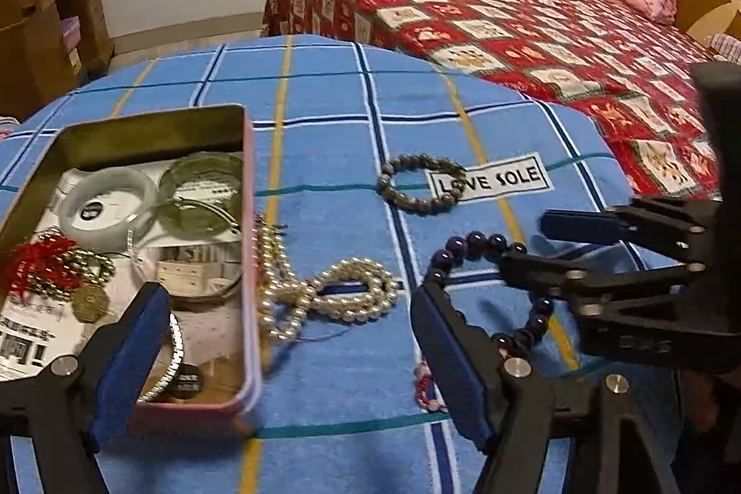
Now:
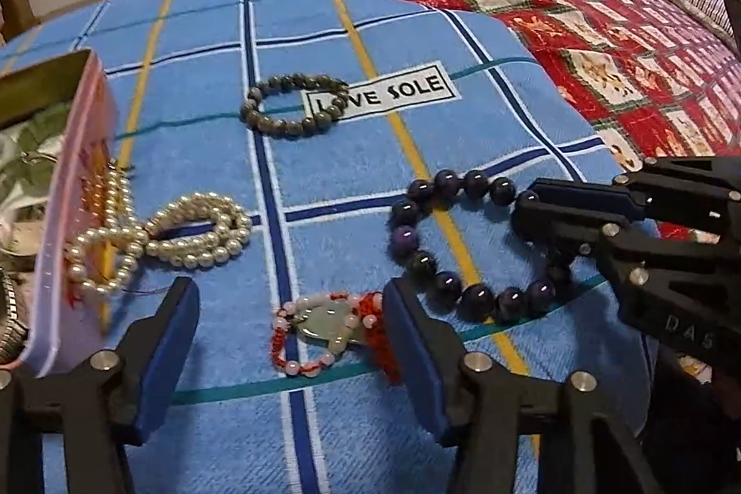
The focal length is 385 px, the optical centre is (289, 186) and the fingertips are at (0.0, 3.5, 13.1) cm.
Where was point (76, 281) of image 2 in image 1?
[265, 329]
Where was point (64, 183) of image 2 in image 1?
[252, 241]
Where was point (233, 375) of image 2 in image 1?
[386, 410]
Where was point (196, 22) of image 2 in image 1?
[320, 87]
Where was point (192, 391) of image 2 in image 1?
[353, 423]
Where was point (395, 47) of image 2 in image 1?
[501, 135]
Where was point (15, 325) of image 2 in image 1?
[182, 362]
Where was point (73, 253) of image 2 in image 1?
[265, 305]
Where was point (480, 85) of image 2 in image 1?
[569, 178]
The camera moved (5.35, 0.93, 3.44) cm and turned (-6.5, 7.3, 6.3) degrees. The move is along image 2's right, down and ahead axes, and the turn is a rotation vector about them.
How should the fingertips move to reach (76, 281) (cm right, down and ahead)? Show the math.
In image 1: (265, 329)
Lens distortion: too large to triangulate
Depth ≈ 12.4 cm
Right of the camera ≈ -7.9 cm
Down from the camera ≈ 3.5 cm
Offset = (right, down, depth) − fingertips = (-7.9, 3.5, 12.4) − (0.0, 3.5, 13.1) = (-7.9, 0.0, -0.7) cm
Is that point where the fingertips would close? no
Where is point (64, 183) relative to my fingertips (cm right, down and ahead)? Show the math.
In image 1: (252, 241)
Lens distortion: too large to triangulate
Depth ≈ 13.7 cm
Right of the camera ≈ -9.1 cm
Down from the camera ≈ -0.1 cm
Offset = (right, down, depth) − fingertips = (-9.1, -0.1, 13.7) − (0.0, 3.5, 13.1) = (-9.1, -3.6, 0.6) cm
Is that point where the fingertips would close? no
